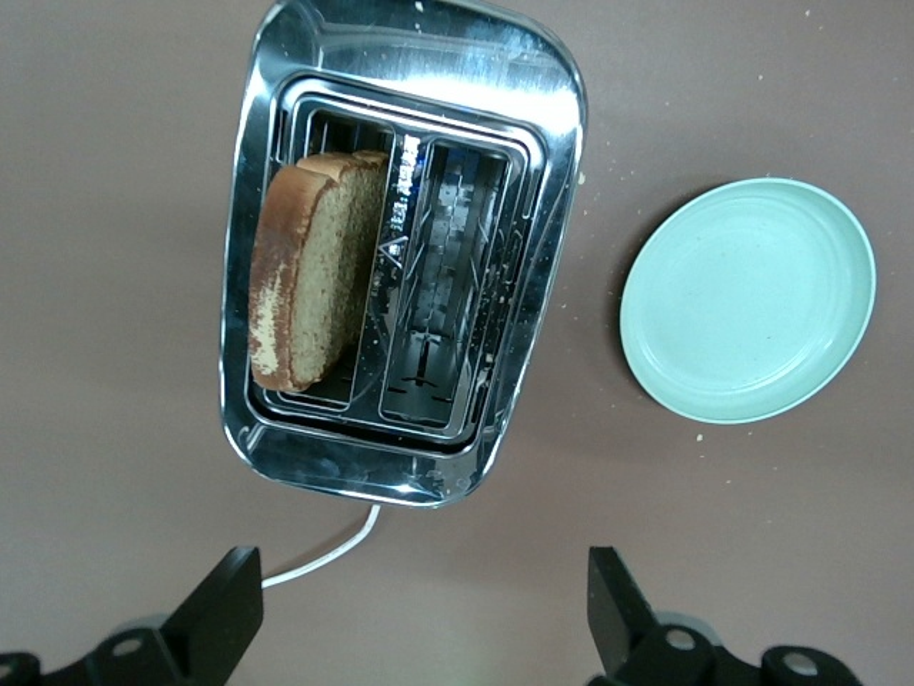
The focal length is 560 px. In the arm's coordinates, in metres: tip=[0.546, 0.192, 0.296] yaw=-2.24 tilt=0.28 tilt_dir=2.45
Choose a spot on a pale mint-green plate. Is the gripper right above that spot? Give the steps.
Pale mint-green plate: at (750, 293)
Spot straight below the gripper: (442, 379)
Gap right in the image ≈ 0.243 m
Gap up in the image ≈ -0.006 m (as if seen from straight overhead; perspective puts the point's pixel above the landing spot)
Image right, in the arm's axes = (cos(yaw), sin(yaw)) = (cos(-2.24), sin(-2.24)) = (-0.620, -0.784)
Image up, in the arm's axes = (-sin(yaw), cos(yaw)) = (0.784, -0.620)
Move = gap right × image right + gap up × image up = 0.243 × (-0.620, -0.784) + (-0.006) × (0.784, -0.620) = (-0.155, -0.187) m
Target = tip + move = (0.546, 0.192) + (-0.155, -0.187) = (0.391, 0.005) m
Distance to move = √((-0.155)² + (-0.187)²) = 0.243 m
Lined up (within 0.02 m)? 0.243 ≥ 0.02, so no
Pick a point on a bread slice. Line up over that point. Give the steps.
Bread slice: at (316, 236)
Spot straight below the gripper: (442, 379)
Gap right in the image ≈ -0.046 m
Gap up in the image ≈ 0.081 m
Image right, in the arm's axes = (cos(yaw), sin(yaw)) = (cos(-2.24), sin(-2.24)) = (-0.620, -0.784)
Image up, in the arm's axes = (-sin(yaw), cos(yaw)) = (0.784, -0.620)
Move = gap right × image right + gap up × image up = -0.046 × (-0.620, -0.784) + 0.081 × (0.784, -0.620) = (0.092, -0.014) m
Target = tip + move = (0.546, 0.192) + (0.092, -0.014) = (0.638, 0.178) m
Distance to move = √(0.092² + (-0.014)²) = 0.093 m
Already lined up (within 0.02 m)? 0.093 ≥ 0.02, so no
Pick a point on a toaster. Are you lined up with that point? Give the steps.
Toaster: at (459, 86)
Spot straight below the gripper: (442, 379)
Gap right in the image ≈ 0.012 m
Gap up in the image ≈ 0.136 m
Image right, in the arm's axes = (cos(yaw), sin(yaw)) = (cos(-2.24), sin(-2.24)) = (-0.620, -0.784)
Image up, in the arm's axes = (-sin(yaw), cos(yaw)) = (0.784, -0.620)
Move = gap right × image right + gap up × image up = 0.012 × (-0.620, -0.784) + 0.136 × (0.784, -0.620) = (0.099, -0.094) m
Target = tip + move = (0.546, 0.192) + (0.099, -0.094) = (0.645, 0.098) m
Distance to move = √(0.099² + (-0.094)²) = 0.137 m
Lined up (within 0.02 m)? 0.137 ≥ 0.02, so no
